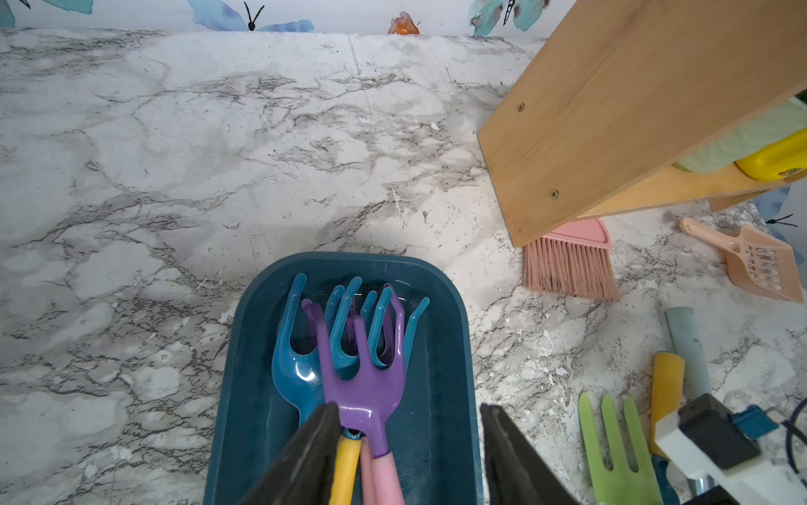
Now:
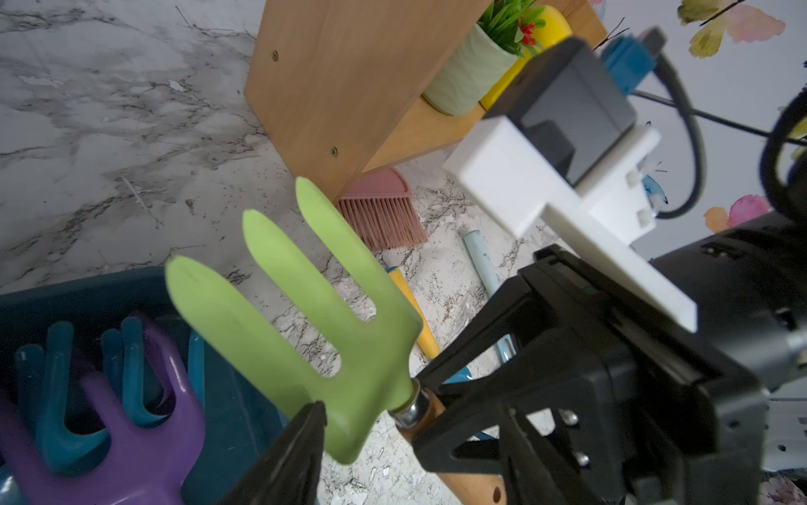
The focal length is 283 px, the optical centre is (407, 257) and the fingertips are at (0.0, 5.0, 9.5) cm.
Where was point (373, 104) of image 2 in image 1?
[618, 158]
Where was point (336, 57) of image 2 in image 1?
[588, 113]
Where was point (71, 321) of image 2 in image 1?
[361, 278]
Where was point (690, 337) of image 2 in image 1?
out of view
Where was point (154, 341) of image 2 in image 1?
[393, 309]
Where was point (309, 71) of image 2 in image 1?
[552, 122]
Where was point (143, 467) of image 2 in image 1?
[372, 394]
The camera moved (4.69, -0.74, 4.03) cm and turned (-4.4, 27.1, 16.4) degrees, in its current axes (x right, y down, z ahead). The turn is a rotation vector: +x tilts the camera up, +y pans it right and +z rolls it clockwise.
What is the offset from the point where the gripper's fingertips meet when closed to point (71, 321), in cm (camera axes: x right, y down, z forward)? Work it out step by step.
Match in image 1: (361, 278)
Lens distortion: small
Without the rotation = (361, 278) rotated by (4.4, -27.1, -16.4) degrees = (209, 295)
Disparity in x = 209 - 71 = 138 px
Pixels from centre = 209 - 407 = -198 px
Depth = (focal length * move right - pixels from centre * move ahead) / disparity = (283 * 4.69 - (-198) * 4.03) / 138 = (1327.27 - (-797.94)) / 138 = 2125.21 / 138 = 15.4 cm
Right of the camera ≈ -18.3 cm
Down from the camera ≈ 3.2 cm
From the fingertips = (right, down, depth) - fingertips = (-18.3, 3.2, 15.4) - (0.0, 5.0, 9.5) = (-18.3, -1.8, 5.9) cm
If I closed now, would that point be between the fingertips? no
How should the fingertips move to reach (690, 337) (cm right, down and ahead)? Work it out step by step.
Match in image 1: out of view, so can't triangulate
Depth ≈ 8.0 cm
Right of the camera ≈ 8.0 cm
Down from the camera ≈ 2.1 cm
From the fingertips = (right, down, depth) - fingertips = (8.0, 2.1, 8.0) - (0.0, 5.0, 9.5) = (8.0, -2.9, -1.5) cm
If I closed now, would that point be between the fingertips? no
